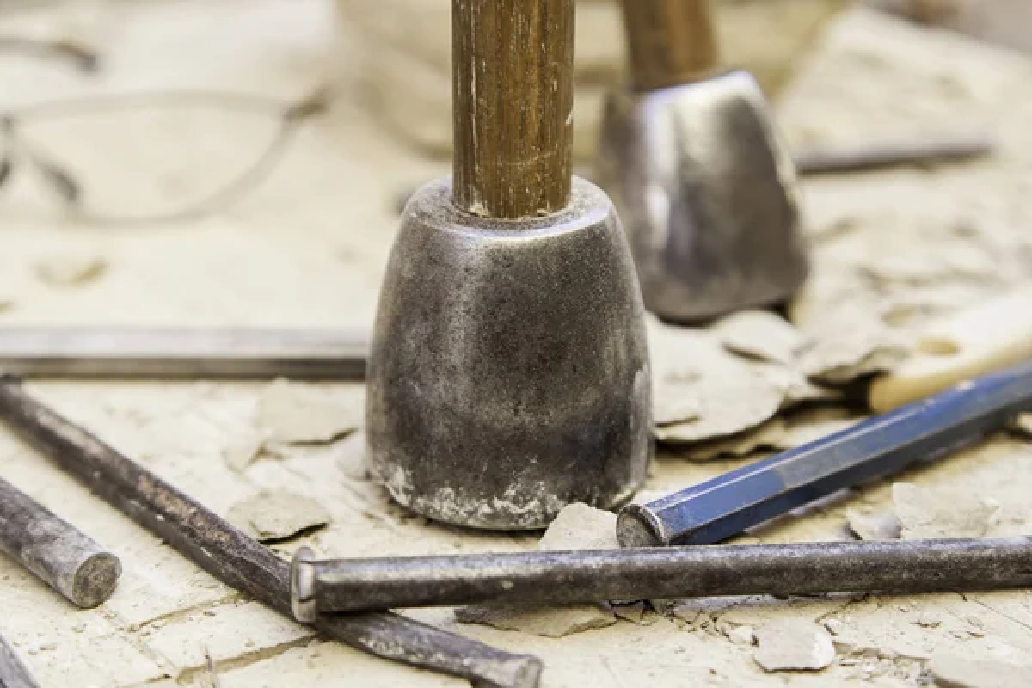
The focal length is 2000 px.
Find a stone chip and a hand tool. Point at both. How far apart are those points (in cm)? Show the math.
Stone chip: pixel (941, 513), depth ≈ 45.5 cm
Hand tool: pixel (831, 463), depth ≈ 45.7 cm
Offset in the image plane ≈ 2.7 cm
Depth offset = 45.7 - 45.5 = 0.2 cm
Straight-line distance = √(offset in the image plane² + depth offset²) = √(2.7² + 0.2²) = 2.7 cm
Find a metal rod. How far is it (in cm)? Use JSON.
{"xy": [890, 153], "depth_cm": 71.1}
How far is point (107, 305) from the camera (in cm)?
57.9
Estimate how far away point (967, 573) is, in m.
0.425
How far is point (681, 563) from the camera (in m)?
0.412
